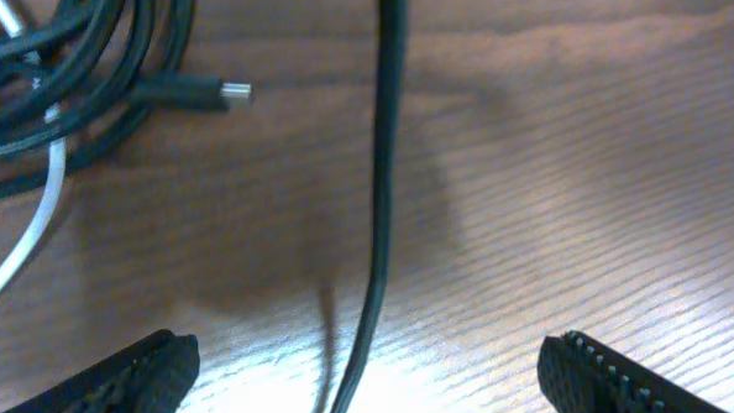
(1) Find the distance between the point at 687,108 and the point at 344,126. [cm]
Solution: Approx. 14.8 centimeters.
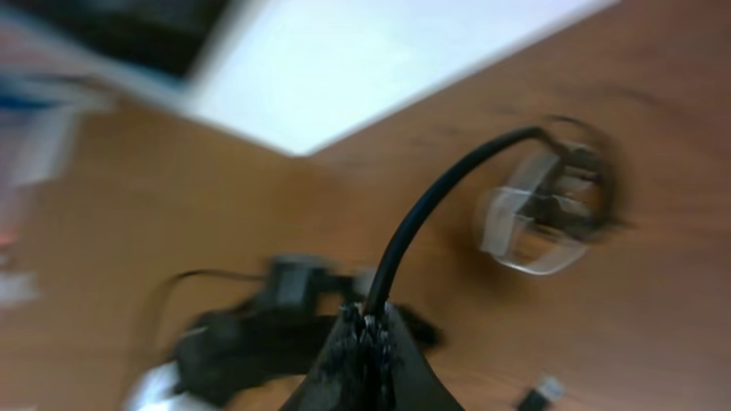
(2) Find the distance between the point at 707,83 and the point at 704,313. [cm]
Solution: Approx. 24.2 centimeters.
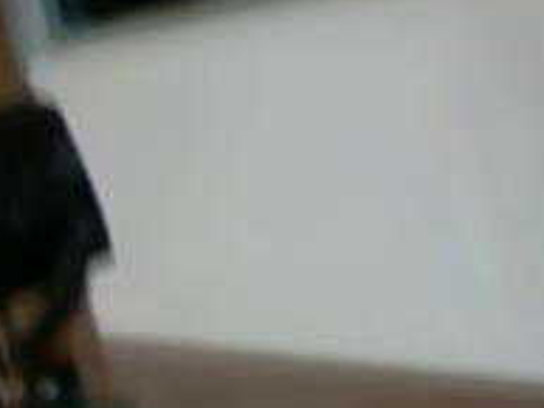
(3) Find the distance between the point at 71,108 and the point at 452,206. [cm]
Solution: Approx. 53.0 centimeters.
